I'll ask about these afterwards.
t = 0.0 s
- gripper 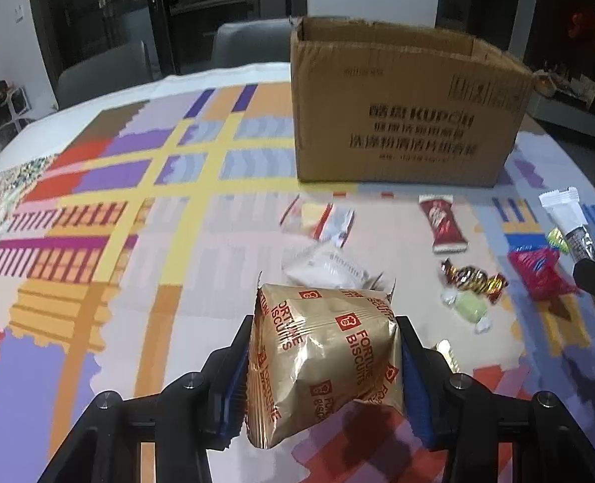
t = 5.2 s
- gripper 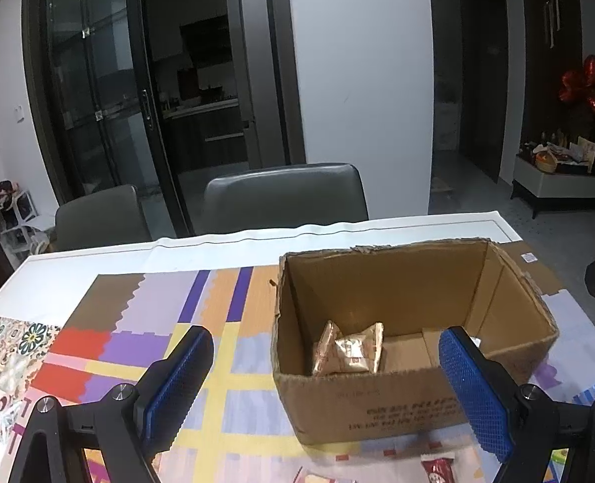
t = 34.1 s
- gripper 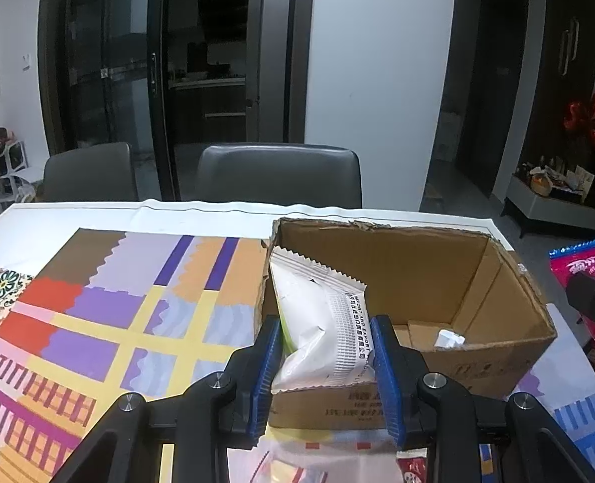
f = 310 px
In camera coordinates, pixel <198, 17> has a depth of 2581 mm.
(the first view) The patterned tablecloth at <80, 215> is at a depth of 321 mm.
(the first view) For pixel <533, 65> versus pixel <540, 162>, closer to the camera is pixel <540, 162>.
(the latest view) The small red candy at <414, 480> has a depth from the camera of 193 mm.
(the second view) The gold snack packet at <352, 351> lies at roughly 313 mm from the camera.
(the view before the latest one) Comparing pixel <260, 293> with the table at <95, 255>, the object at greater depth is the table at <95, 255>.
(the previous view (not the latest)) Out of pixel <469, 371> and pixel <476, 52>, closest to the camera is pixel <469, 371>.
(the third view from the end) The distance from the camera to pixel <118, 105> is 574 mm.
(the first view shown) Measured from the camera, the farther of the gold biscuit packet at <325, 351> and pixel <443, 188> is pixel <443, 188>.
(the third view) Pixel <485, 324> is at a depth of 276 mm.
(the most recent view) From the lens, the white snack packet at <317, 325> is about 100 mm away.
